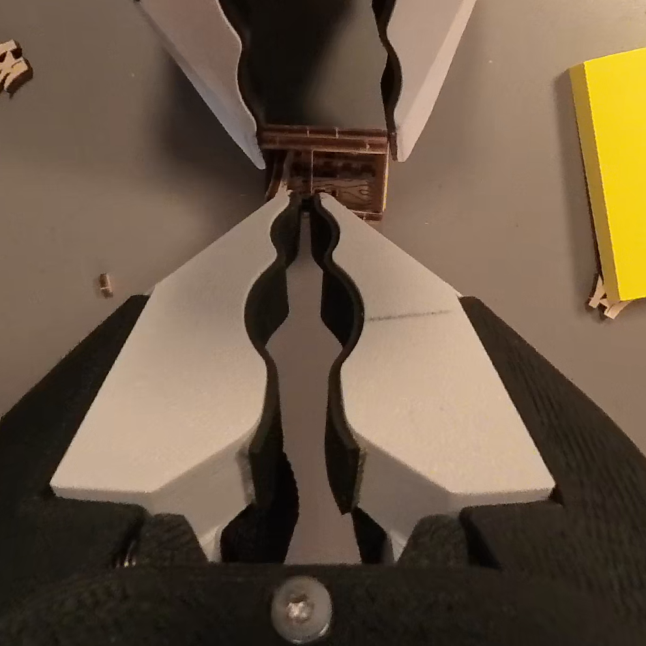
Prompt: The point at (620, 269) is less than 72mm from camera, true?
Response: no

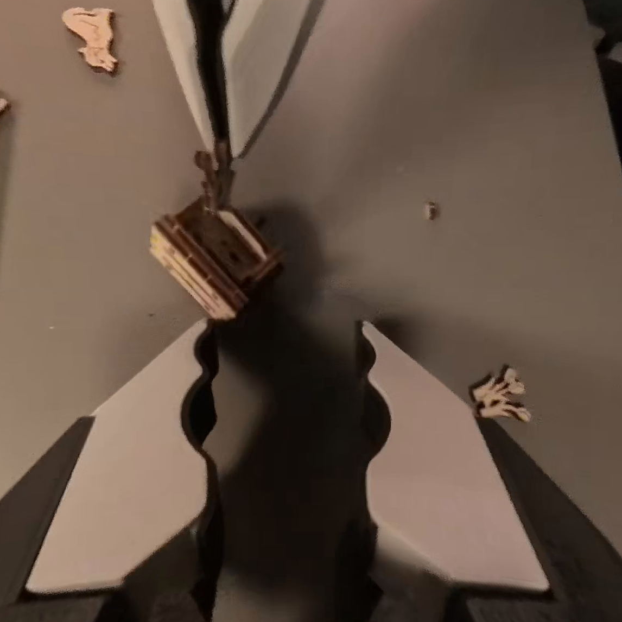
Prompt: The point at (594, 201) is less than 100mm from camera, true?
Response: no

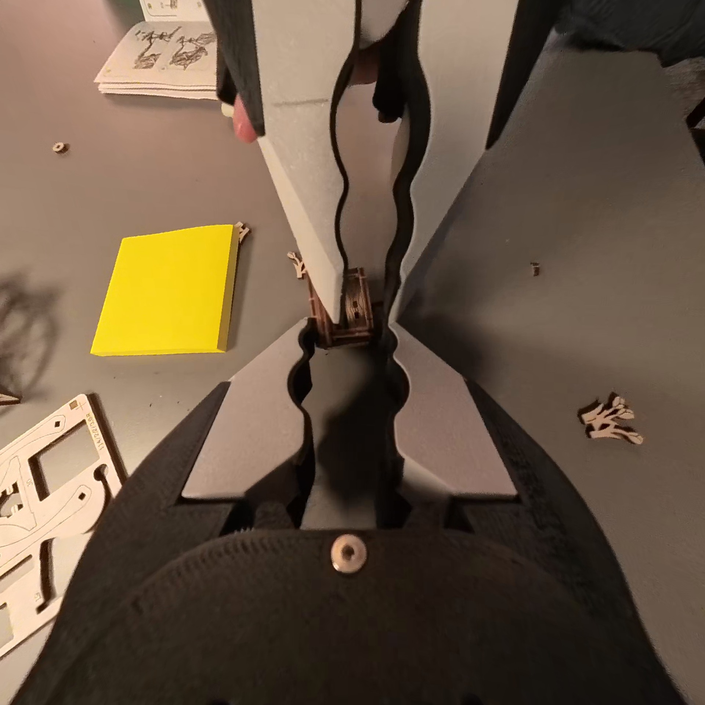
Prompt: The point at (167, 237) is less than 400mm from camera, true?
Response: yes

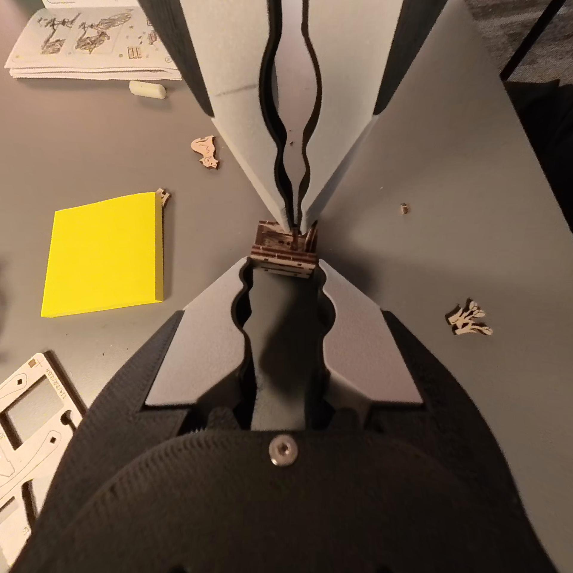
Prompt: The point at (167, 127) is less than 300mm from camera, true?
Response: yes

